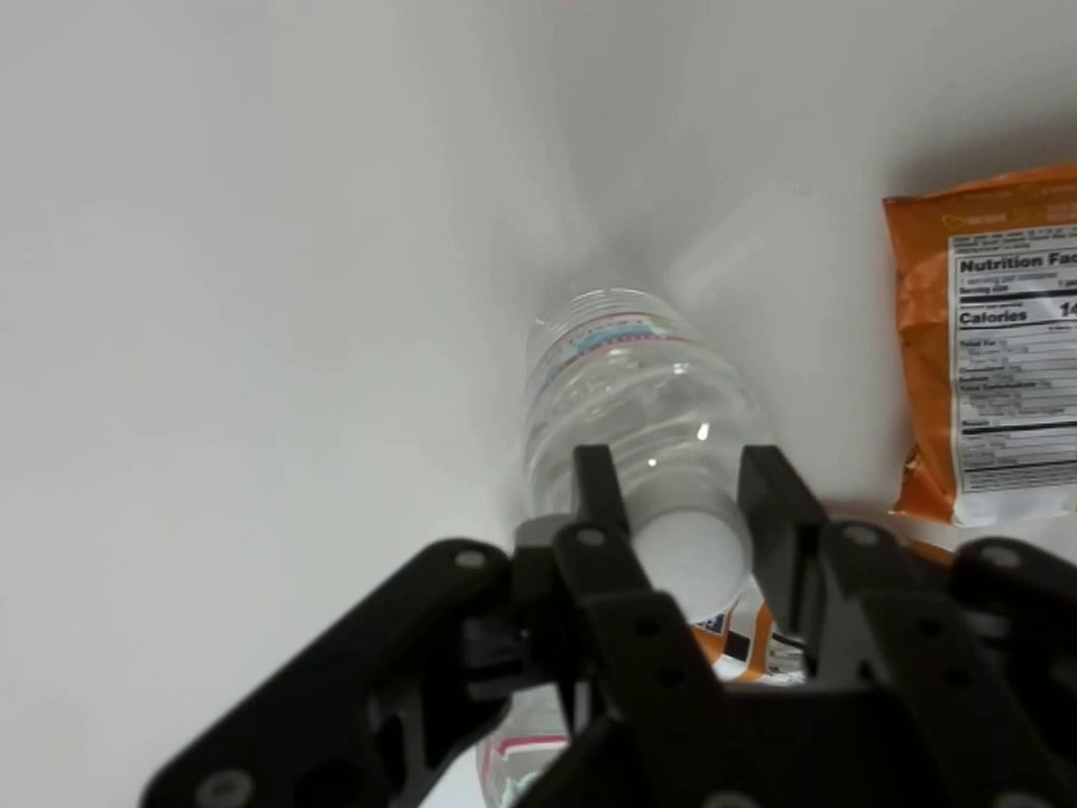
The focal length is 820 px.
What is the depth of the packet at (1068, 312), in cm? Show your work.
Real span ~ 13.7 cm
Opposite edges: (1064, 165), (1075, 511)
Span in pixels = sqrt((1075 - 1064)**2 + (511 - 165)**2) = 346 px
Depth = focal length * real span / span in pixels = 820 * 13.7 / 346 = 32.5 cm
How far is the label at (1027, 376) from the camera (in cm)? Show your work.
Real span ~ 10.3 cm
Opposite edges: (1025, 229), (1030, 487)
Span in pixels = sqrt((1030 - 1025)**2 + (487 - 229)**2) = 258 px
Depth = focal length * real span / span in pixels = 820 * 10.3 / 258 = 32.7 cm
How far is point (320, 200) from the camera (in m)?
0.338
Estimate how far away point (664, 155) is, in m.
0.331
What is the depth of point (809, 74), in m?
0.323
